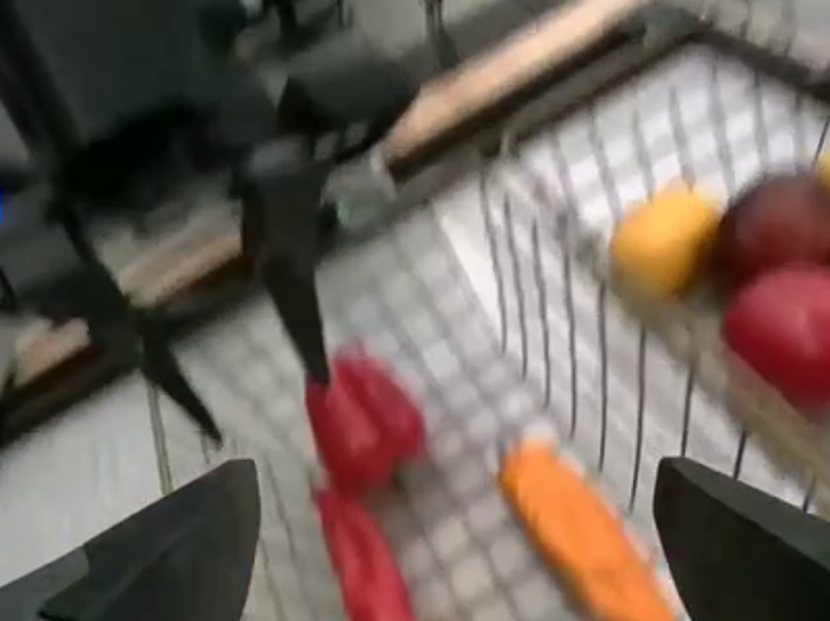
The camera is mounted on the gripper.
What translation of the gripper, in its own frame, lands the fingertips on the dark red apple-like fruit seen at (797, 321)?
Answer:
Right by 7.1 inches, down by 1.2 inches, forward by 8.2 inches.
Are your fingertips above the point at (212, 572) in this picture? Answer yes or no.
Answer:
Yes.
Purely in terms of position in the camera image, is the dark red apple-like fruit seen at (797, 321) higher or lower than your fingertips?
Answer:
Higher.
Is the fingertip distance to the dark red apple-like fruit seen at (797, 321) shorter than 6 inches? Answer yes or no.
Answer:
No.
